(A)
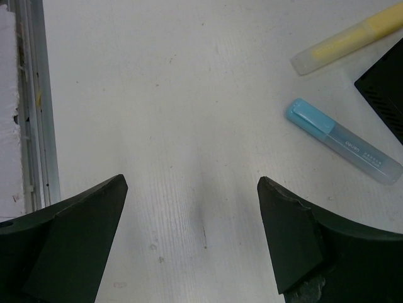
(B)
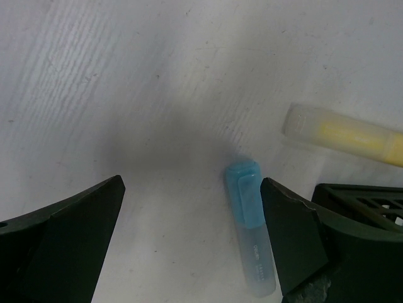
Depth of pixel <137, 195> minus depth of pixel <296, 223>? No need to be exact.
Approximately 7cm.

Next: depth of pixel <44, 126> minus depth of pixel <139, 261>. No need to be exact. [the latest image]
Approximately -4cm.

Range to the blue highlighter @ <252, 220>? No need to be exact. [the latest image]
Approximately 17cm.

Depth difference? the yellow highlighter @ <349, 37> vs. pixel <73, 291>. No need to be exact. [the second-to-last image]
Approximately 15cm.

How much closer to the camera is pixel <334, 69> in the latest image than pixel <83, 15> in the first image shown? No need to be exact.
15cm.

